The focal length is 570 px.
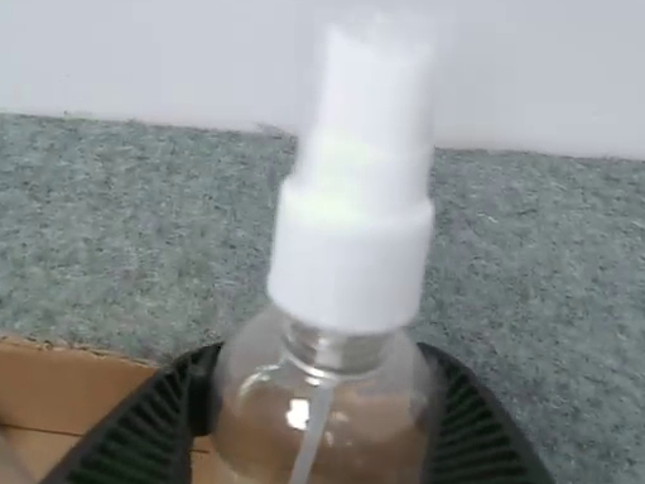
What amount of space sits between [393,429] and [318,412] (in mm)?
14

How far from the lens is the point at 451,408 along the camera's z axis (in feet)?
0.342

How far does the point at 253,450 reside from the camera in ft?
0.349

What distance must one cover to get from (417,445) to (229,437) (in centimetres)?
3.5

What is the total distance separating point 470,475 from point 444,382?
27 millimetres

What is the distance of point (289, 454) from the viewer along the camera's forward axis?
4.11 inches

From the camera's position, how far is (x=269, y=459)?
0.346 ft

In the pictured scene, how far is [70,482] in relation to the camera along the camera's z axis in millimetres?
83

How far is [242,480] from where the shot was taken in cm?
10.8

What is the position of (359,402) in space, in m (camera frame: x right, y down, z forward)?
(0.007, 0.029, 0.104)

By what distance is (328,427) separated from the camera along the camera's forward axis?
103 millimetres

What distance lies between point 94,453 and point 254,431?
0.029 metres

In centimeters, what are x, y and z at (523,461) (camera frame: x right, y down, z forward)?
(3.1, 3.4, 9.0)

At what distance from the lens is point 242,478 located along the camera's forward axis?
0.108m
